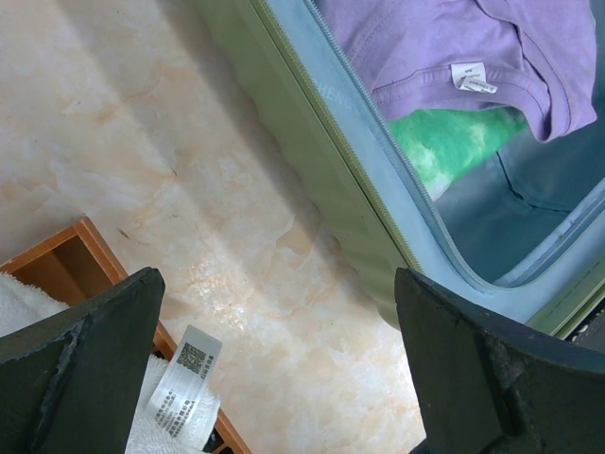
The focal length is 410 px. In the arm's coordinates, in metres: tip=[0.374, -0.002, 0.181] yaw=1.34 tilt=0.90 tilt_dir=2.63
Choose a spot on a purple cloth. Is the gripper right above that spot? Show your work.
Purple cloth: at (405, 38)
Spot straight below the gripper: (205, 249)
Offset right in the picture ~ 0.120 m
Offset up in the picture ~ 0.143 m
Picture right, in the arm's axes = (cos(yaw), sin(yaw)) = (cos(1.34), sin(1.34)) = (0.229, 0.973)
Picture up, in the arm's axes = (-sin(yaw), cos(yaw)) = (-0.973, 0.229)
Move = offset right * picture right + offset up * picture up = 0.120 * (0.229, 0.973) + 0.143 * (-0.973, 0.229) = (-0.112, 0.150) m
New position = tip + move = (0.374, -0.002) + (-0.112, 0.150) = (0.262, 0.148) m
Length of the move = sqrt((-0.112)**2 + 0.150**2) = 0.187 m
Lined up (within 0.02 m)? 0.187 >= 0.02, so no
